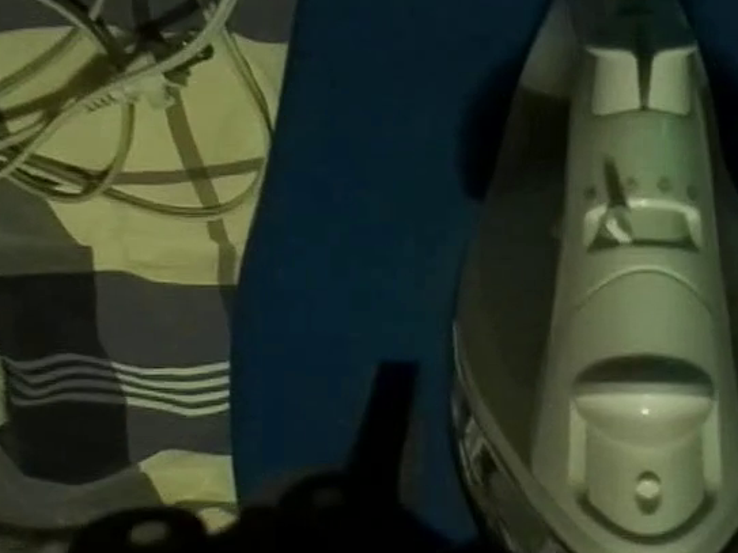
### In this picture, how far from the camera is the surface at [339, 137], in centimeters? Answer in a sentence.
The camera sees the surface at [339, 137] at a depth of 44.2 cm.

### Is the surface at [163, 360] nearer the camera than the surface at [166, 158] is?
no

### Find the depth of the surface at [386, 192]. Report lengths in centimeters. Answer in a sentence.
The image puts the surface at [386, 192] at a depth of 45.9 cm.

### Can you tell how far the surface at [226, 222] is from the camera, in centimeters? Answer in a sentence.
The distance from the camera to the surface at [226, 222] is 50.2 cm.

### Quick one: depth of the surface at [396, 68], in centimeters? Answer in a sentence.
In camera coordinates, the surface at [396, 68] has a depth of 40.9 cm.

### Tell me the distance from the viewpoint to the surface at [435, 439]. Report lengths in centimeters. Answer in a sentence.
From the lens, the surface at [435, 439] is about 58.1 cm away.

